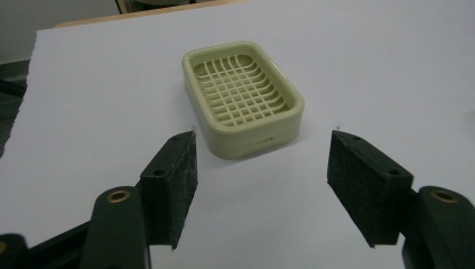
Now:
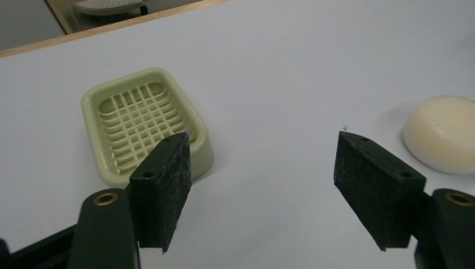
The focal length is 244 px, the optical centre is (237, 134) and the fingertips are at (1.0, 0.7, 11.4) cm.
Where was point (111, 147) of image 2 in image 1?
[210, 104]
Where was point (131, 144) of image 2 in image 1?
[226, 104]
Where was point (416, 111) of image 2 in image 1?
out of view
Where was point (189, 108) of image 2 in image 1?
[284, 78]
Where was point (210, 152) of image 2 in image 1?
[299, 121]
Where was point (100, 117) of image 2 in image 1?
[196, 77]
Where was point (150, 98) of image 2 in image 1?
[239, 68]
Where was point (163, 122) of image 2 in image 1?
[253, 90]
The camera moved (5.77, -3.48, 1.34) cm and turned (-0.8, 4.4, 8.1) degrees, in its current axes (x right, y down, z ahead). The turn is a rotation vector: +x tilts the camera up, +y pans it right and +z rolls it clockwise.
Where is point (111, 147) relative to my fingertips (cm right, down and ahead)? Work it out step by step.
In image 1: (210, 104)
Lens distortion: small
Without the rotation = (210, 104) rotated by (0.8, -4.4, -8.1) degrees = (187, 106)
Parallax in x = 187 − 111 = 76 px
Pixels from centre = 187 − 237 = -50 px
Depth = (focal length × move right − pixels from centre × move ahead) / parallax = (244 × 5.77 − (-50) × 1.34) / 76 = (1407.88 − (-67)) / 76 = 1474.88 / 76 = 19.4 cm
Right of the camera = (x − centre x) × depth / focal length = (111 − 237) × 19.4 / 244 = -10.0 cm
Down from the camera = (y − centre y) × depth / focal length = (147 − 134) × 19.4 / 244 = 1.0 cm
Offset = (right, down, depth) − fingertips = (-10.0, 1.0, 19.4) − (1.0, 0.7, 11.4) = (-11.0, 0.3, 8.0) cm
If I closed now, would that point be between the fingertips? no
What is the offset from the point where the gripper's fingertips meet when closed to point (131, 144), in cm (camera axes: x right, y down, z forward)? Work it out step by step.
In image 1: (226, 104)
Lens distortion: small
Without the rotation = (226, 104) rotated by (0.8, -4.4, -8.1) degrees = (203, 104)
Parallax in x = 203 − 131 = 72 px
Pixels from centre = 203 − 237 = -34 px
Depth = (focal length × move right − pixels from centre × move ahead) / parallax = (244 × 5.77 − (-34) × 1.34) / 72 = (1407.88 − (-45.56)) / 72 = 1453.44 / 72 = 20.2 cm
Right of the camera = (x − centre x) × depth / focal length = (131 − 237) × 20.2 / 244 = -8.8 cm
Down from the camera = (y − centre y) × depth / focal length = (144 − 134) × 20.2 / 244 = 0.8 cm
Offset = (right, down, depth) − fingertips = (-8.8, 0.8, 20.2) − (1.0, 0.7, 11.4) = (-9.8, 0.1, 8.8) cm
If I closed now, would that point be between the fingertips? no
